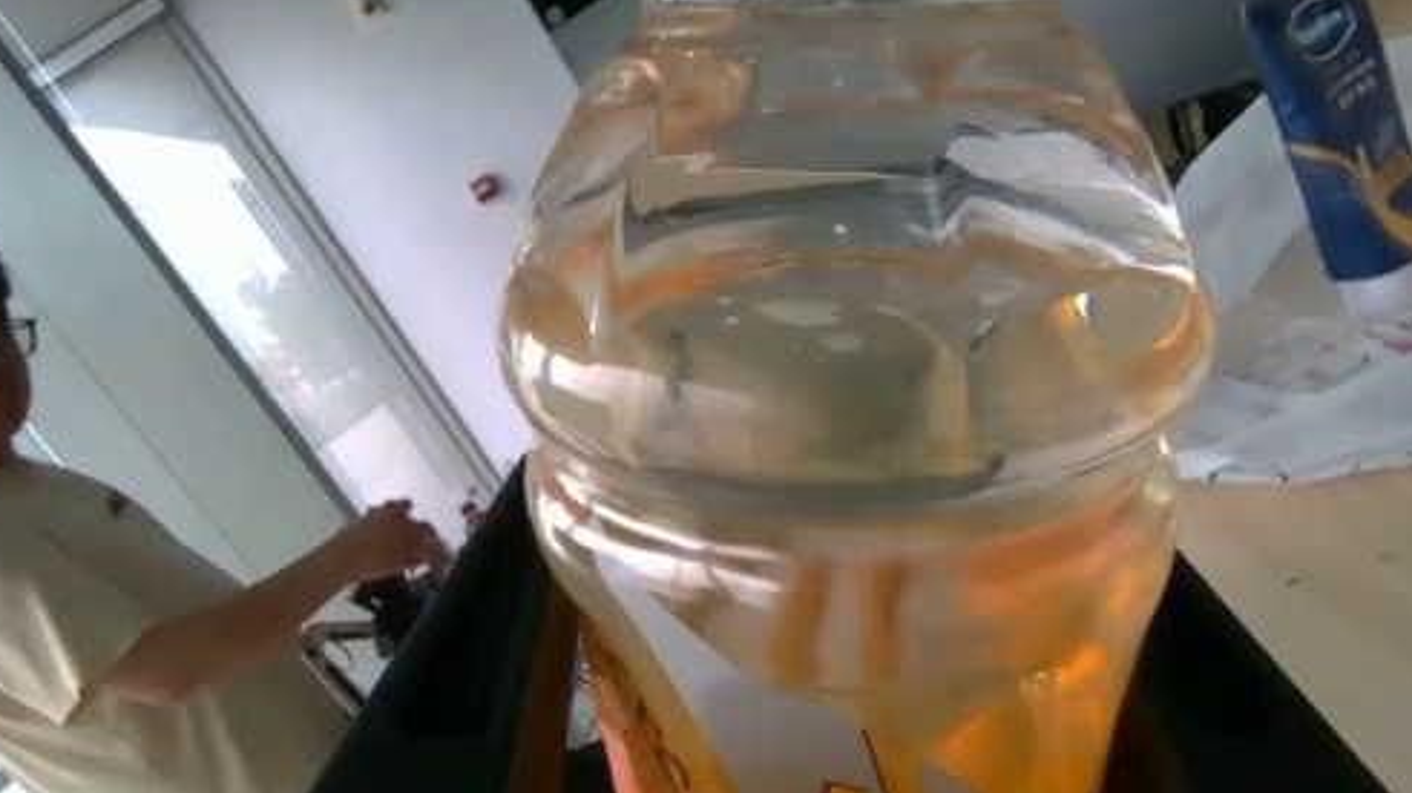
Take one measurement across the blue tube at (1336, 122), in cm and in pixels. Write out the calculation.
Actual size ~ 6.8 cm
Edge pixels: (1282, 140), (1397, 103)
Size in the image = sqrt((1397 - 1282)**2 + (140 - 103)**2) = 121 px
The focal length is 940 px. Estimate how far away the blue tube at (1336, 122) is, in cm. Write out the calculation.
Distance = focal length * actual size / size in the image = 940 * 6.8 / 121 = 52.8 cm
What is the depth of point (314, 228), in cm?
389.4
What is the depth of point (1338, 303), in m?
0.557
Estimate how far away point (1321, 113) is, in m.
0.494
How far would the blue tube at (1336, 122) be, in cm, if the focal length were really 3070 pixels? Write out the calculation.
Distance = focal length * actual size / size in the image = 3070 * 6.8 / 121 = 172.5 cm
